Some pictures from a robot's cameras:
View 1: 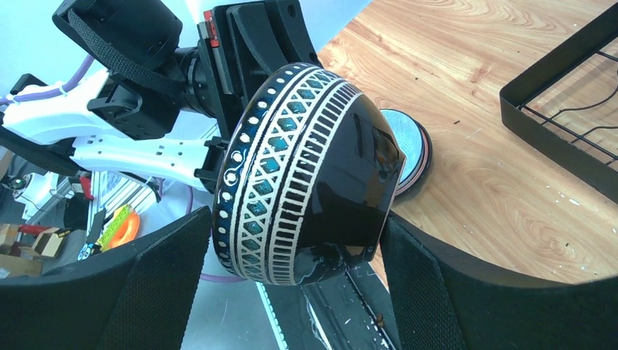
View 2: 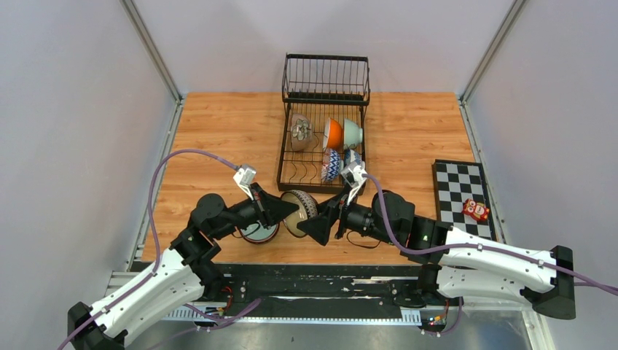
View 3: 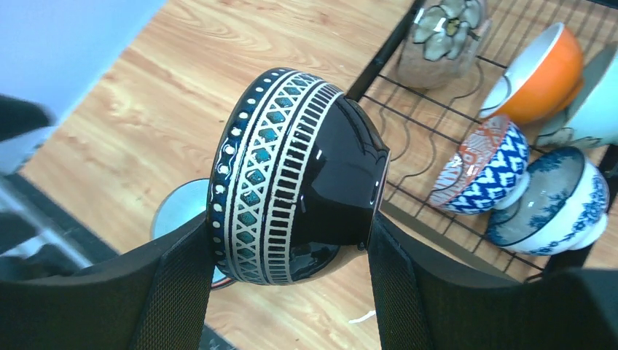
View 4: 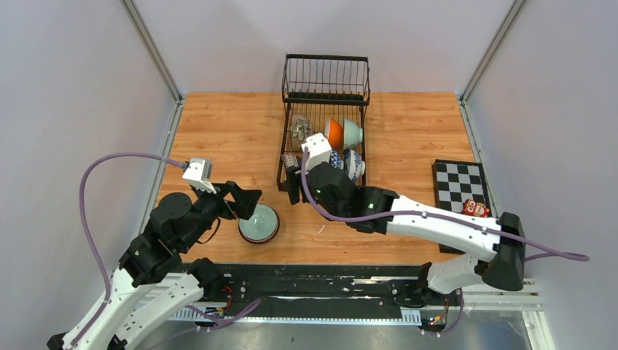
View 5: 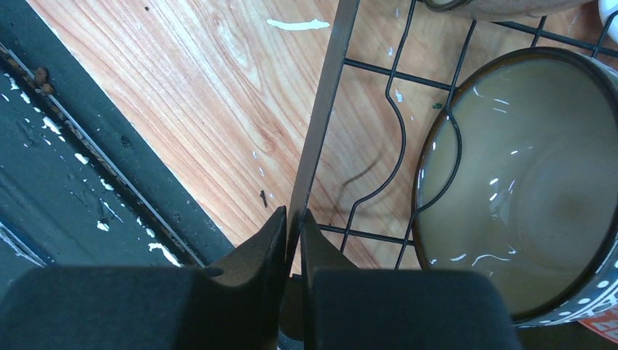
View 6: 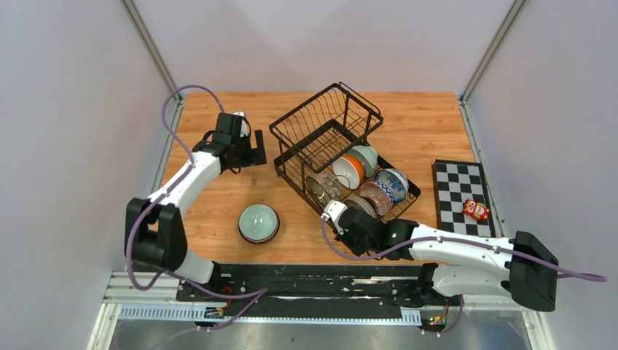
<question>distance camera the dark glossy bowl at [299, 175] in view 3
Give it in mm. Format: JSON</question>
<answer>{"value_mm": 115}</answer>
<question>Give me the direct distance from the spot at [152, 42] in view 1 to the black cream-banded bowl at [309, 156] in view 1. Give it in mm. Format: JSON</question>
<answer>{"value_mm": 182}</answer>
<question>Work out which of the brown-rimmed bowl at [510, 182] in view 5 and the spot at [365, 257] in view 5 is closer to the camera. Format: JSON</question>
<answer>{"value": "brown-rimmed bowl at [510, 182] in view 5"}</answer>
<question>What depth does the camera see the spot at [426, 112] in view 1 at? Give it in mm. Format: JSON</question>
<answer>{"value_mm": 457}</answer>
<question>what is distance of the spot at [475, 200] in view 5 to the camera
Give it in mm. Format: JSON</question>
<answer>{"value_mm": 177}</answer>
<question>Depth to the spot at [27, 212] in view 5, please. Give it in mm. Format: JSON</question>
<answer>{"value_mm": 184}</answer>
